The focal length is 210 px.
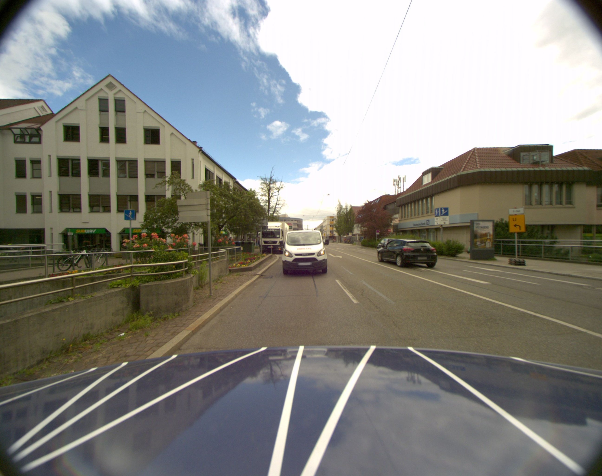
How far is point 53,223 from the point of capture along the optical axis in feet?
64.5

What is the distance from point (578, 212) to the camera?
20.9 metres

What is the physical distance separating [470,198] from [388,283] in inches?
814

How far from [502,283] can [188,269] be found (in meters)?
10.1

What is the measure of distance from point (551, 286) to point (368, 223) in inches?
1103

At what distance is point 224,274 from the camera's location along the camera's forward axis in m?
8.40

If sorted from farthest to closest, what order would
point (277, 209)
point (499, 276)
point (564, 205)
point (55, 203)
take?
point (277, 209) → point (564, 205) → point (55, 203) → point (499, 276)

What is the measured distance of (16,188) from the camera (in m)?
20.1

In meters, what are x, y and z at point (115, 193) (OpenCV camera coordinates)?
(-17.74, -4.46, 20.04)

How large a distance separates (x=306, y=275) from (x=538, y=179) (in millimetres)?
26211

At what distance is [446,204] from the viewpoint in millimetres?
24341

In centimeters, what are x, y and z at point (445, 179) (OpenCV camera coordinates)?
(1636, -687, 2406)

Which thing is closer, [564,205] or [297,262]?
[297,262]

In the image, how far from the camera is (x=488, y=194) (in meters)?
20.9

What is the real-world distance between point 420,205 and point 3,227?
4650 cm

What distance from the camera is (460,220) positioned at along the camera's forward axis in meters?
22.0

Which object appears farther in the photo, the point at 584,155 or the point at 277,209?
the point at 277,209

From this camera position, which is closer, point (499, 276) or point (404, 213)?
point (499, 276)

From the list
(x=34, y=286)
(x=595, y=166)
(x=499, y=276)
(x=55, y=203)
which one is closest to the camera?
(x=34, y=286)

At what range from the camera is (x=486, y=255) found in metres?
13.4

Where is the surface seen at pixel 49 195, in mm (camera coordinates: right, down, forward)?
(-23408, -4119, 19582)

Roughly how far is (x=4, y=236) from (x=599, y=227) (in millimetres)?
62545

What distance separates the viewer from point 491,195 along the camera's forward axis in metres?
20.9
